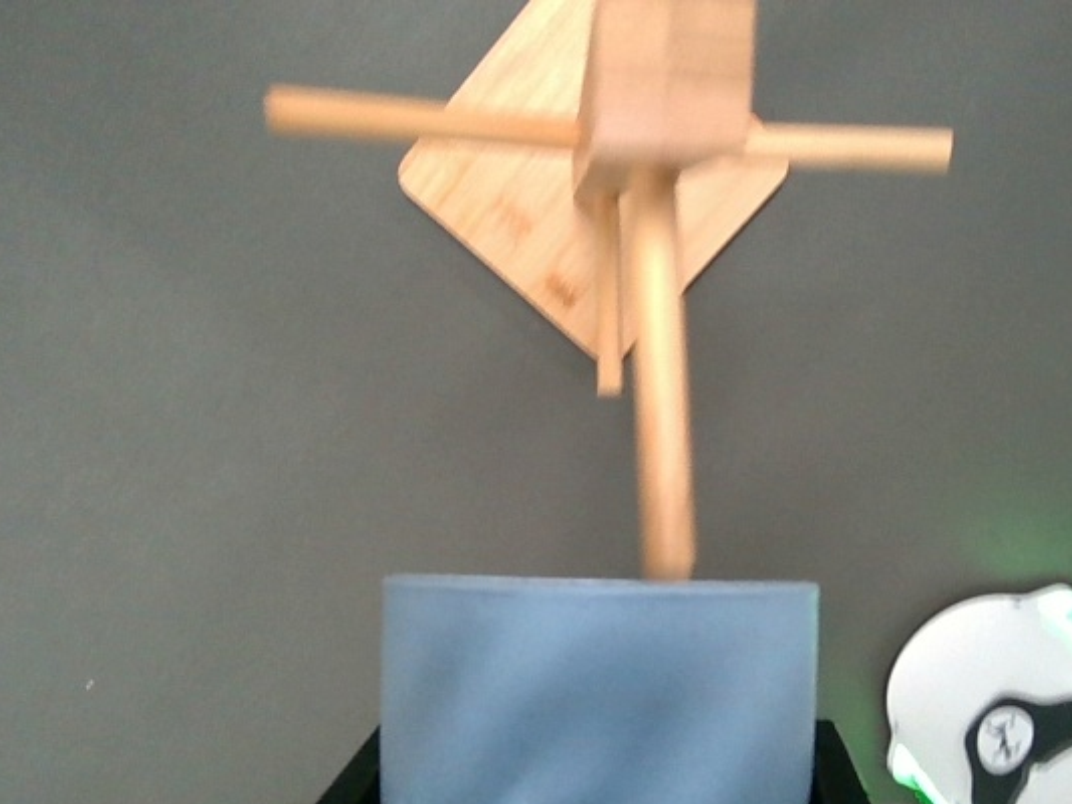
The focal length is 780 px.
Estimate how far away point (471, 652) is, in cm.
10.2
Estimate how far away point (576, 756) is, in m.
0.10
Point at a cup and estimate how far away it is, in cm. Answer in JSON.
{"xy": [598, 682], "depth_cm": 9.8}
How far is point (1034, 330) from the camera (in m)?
0.49
